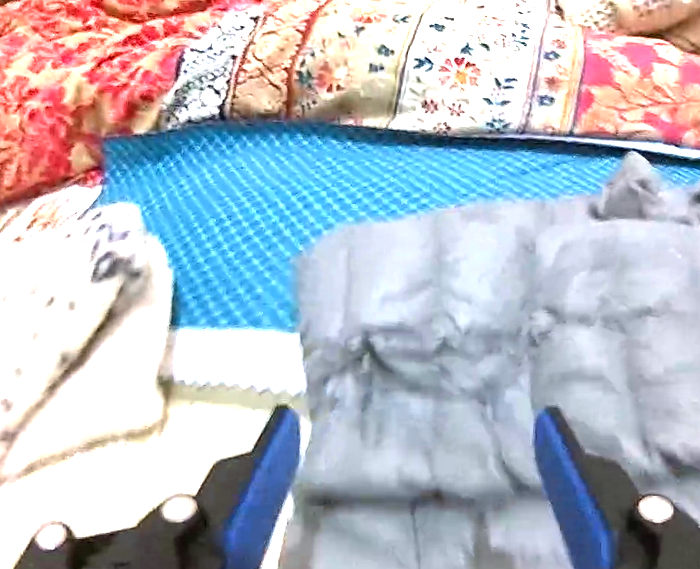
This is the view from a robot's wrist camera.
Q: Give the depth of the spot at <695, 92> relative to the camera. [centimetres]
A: around 38.0 centimeters
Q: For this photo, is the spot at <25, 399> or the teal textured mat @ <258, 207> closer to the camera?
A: the spot at <25, 399>
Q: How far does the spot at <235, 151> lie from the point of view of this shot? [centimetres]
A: around 49.4 centimeters
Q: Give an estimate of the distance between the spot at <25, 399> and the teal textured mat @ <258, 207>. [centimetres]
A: around 25.2 centimeters
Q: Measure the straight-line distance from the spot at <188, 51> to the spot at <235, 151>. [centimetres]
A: around 14.9 centimeters
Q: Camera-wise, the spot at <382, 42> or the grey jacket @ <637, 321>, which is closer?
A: the grey jacket @ <637, 321>
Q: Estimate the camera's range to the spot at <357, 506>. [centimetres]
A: around 18.2 centimeters
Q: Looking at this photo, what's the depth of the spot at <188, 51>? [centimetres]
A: around 48.8 centimeters
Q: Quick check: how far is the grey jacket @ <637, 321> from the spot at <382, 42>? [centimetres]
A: around 39.2 centimeters
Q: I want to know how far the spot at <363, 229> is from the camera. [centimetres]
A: around 26.5 centimeters
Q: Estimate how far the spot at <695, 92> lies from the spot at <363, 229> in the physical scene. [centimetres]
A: around 42.5 centimeters
